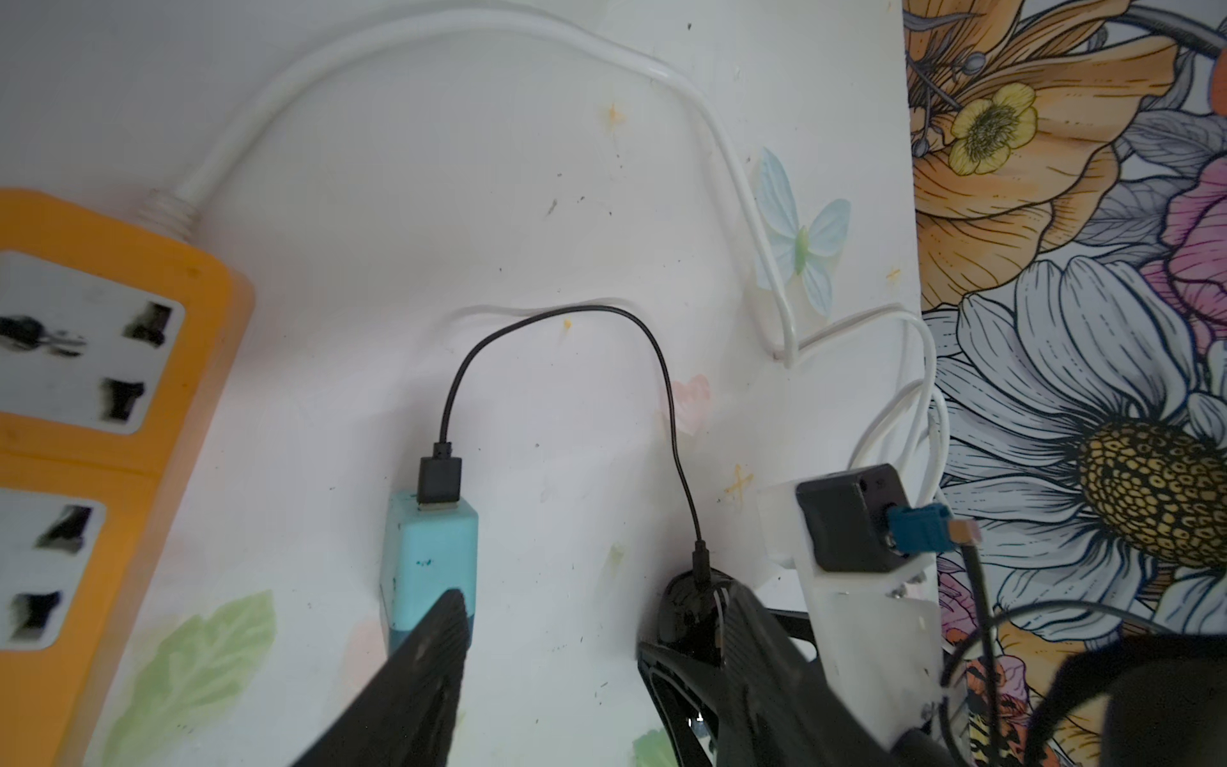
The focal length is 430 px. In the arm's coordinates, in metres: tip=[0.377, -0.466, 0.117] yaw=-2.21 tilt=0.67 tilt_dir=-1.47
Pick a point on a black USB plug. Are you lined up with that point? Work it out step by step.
Black USB plug: pixel (440, 478)
Spot straight below the gripper: (476, 487)
Error right in the image ~ -0.020 m
Error up in the image ~ 0.013 m
Image right, in the arm's axes = (cos(yaw), sin(yaw)) = (cos(-2.21), sin(-2.21)) = (-0.597, -0.803)
Image up, in the arm's axes = (-sin(yaw), cos(yaw)) = (0.803, -0.597)
Move = error right * image right + error up * image up = -0.020 * (-0.597, -0.803) + 0.013 * (0.803, -0.597) = (0.022, 0.008) m
Target = tip + move = (0.377, -0.466) + (0.022, 0.008) = (0.399, -0.458) m
Distance to move = sqrt(0.022**2 + 0.008**2) = 0.023 m
Lined up (within 0.02 m)? 0.023 >= 0.02, so no
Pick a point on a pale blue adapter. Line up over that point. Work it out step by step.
Pale blue adapter: pixel (432, 551)
Spot straight below the gripper: (476, 487)
Error right in the image ~ -0.025 m
Error up in the image ~ -0.007 m
Image right, in the arm's axes = (cos(yaw), sin(yaw)) = (cos(-2.21), sin(-2.21)) = (-0.597, -0.803)
Image up, in the arm's axes = (-sin(yaw), cos(yaw)) = (0.803, -0.597)
Move = error right * image right + error up * image up = -0.025 * (-0.597, -0.803) + (-0.007) * (0.803, -0.597) = (0.009, 0.024) m
Target = tip + move = (0.377, -0.466) + (0.009, 0.024) = (0.386, -0.442) m
Distance to move = sqrt(0.009**2 + 0.024**2) = 0.026 m
Already lined up (within 0.02 m)? 0.026 >= 0.02, so no
